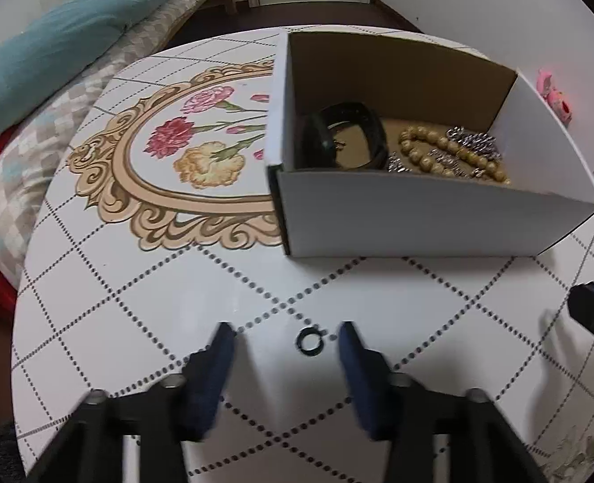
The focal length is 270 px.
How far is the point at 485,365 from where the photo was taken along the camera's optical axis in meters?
0.112

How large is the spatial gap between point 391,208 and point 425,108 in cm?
13.3

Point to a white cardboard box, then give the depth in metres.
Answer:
(416, 221), 0.105 metres

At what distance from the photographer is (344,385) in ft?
0.378

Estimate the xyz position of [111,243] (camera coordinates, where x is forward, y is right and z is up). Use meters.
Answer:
(0.154, -0.125, 0.000)

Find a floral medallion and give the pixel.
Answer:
(193, 150)

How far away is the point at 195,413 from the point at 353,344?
0.062m

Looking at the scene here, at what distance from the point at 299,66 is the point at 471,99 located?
13.3 centimetres

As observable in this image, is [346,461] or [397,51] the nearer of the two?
[346,461]

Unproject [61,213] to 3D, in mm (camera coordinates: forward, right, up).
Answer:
(170, -204, 28)

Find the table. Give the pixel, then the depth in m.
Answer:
(149, 292), 0.138 m

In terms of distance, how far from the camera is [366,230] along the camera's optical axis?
115 millimetres

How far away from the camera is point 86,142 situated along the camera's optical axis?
8.23 inches

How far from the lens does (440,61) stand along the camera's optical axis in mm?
137

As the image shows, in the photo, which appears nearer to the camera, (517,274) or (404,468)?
(404,468)

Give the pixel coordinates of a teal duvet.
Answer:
(38, 57)

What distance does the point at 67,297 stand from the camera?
0.451ft

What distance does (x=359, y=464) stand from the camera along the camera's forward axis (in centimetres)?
9.6

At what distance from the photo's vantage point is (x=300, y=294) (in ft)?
0.445

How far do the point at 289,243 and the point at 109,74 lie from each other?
0.447 metres

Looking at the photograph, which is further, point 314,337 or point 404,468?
point 314,337
